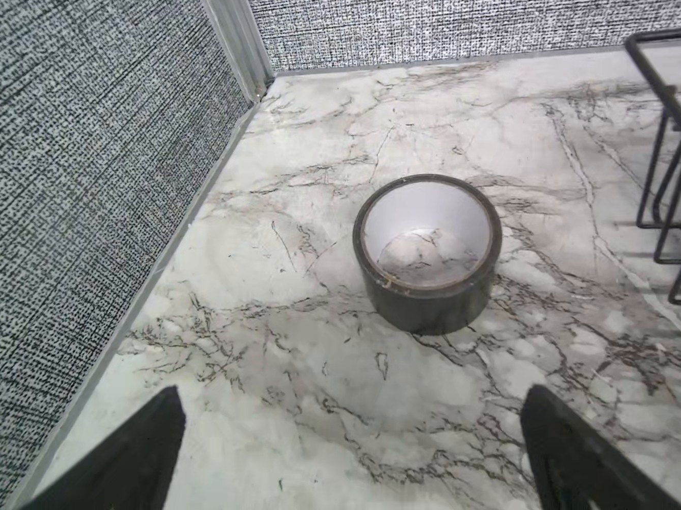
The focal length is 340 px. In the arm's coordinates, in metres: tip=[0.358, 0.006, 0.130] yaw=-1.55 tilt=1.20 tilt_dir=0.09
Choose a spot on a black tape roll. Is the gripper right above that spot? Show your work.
Black tape roll: at (423, 305)
Spot straight below the gripper: (389, 474)
Gap right in the image ≈ 0.029 m
Gap up in the image ≈ 0.069 m
Image right, in the arm's axes = (cos(yaw), sin(yaw)) = (cos(-1.55), sin(-1.55)) = (0.021, -1.000)
Image up, in the arm's axes = (-sin(yaw), cos(yaw)) = (1.000, 0.021)
Move = gap right × image right + gap up × image up = 0.029 × (0.021, -1.000) + 0.069 × (1.000, 0.021) = (0.070, -0.028) m
Target = tip + move = (0.358, 0.006) + (0.070, -0.028) = (0.428, -0.022) m
Distance to move = √(0.070² + (-0.028)²) = 0.075 m
Lined up (within 0.02 m)? 0.075 ≥ 0.02, so no
